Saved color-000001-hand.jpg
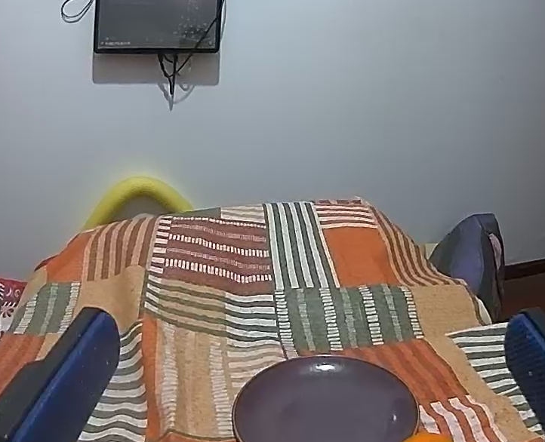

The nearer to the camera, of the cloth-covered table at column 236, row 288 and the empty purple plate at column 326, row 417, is the empty purple plate.
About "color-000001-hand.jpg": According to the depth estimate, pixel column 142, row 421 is 0.462 metres from the camera.
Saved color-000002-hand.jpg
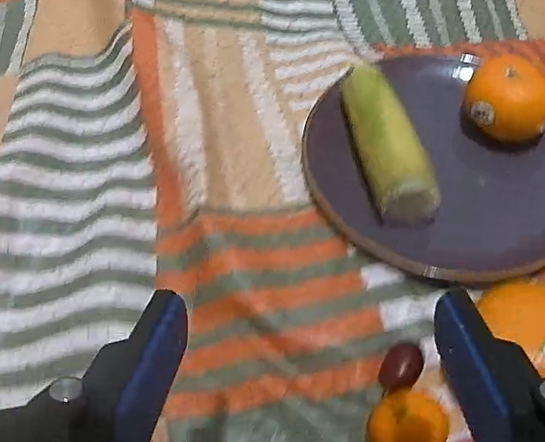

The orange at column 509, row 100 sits 0.260 metres from the camera.
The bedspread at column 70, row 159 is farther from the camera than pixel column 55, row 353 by 0.082 metres.
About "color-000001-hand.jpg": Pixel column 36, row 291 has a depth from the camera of 0.667 metres.
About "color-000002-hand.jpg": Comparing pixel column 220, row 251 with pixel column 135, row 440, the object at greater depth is pixel column 220, row 251.
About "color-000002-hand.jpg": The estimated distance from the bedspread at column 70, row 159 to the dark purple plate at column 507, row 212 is 0.287 metres.
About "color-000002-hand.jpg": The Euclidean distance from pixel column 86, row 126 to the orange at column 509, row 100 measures 0.294 metres.
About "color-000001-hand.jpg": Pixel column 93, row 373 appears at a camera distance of 0.104 metres.
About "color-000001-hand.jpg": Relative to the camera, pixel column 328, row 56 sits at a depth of 1.492 metres.
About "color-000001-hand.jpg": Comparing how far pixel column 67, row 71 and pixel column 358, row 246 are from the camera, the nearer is pixel column 358, row 246.
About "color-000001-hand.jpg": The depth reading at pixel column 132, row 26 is 1.258 metres.
